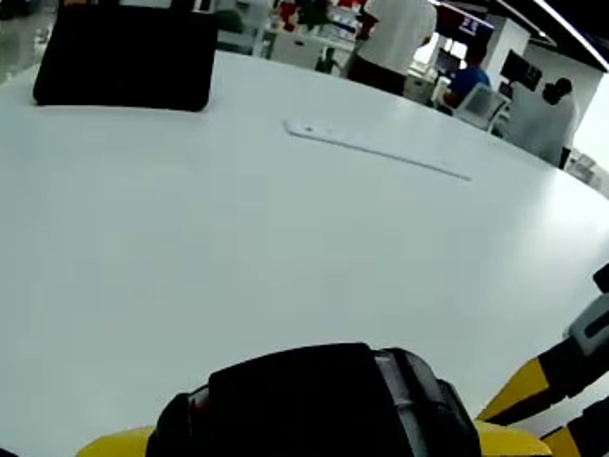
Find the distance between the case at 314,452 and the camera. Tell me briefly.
About 5.8 cm from the camera.

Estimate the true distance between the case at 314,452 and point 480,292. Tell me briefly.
24.0 cm or so.

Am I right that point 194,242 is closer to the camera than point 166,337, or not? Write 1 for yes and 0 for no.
0

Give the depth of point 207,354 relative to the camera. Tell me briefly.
Looks like 15.7 cm.

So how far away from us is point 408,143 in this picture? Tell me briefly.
Roughly 52.1 cm from the viewpoint.

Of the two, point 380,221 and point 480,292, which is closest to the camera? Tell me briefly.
It looks like point 480,292 is nearer.

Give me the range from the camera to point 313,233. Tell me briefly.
Around 25.8 cm.

